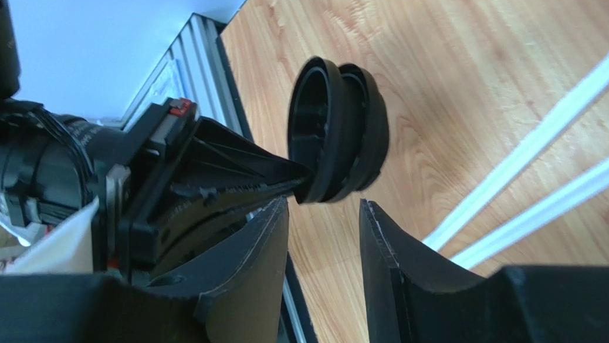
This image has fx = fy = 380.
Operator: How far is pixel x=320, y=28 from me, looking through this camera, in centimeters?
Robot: 34.9
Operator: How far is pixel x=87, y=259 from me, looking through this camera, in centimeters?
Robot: 16.2
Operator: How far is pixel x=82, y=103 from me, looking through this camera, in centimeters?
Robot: 61.1
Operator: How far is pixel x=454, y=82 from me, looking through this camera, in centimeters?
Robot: 25.8
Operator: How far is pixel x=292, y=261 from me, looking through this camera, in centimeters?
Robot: 37.8
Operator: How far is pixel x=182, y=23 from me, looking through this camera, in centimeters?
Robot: 52.3
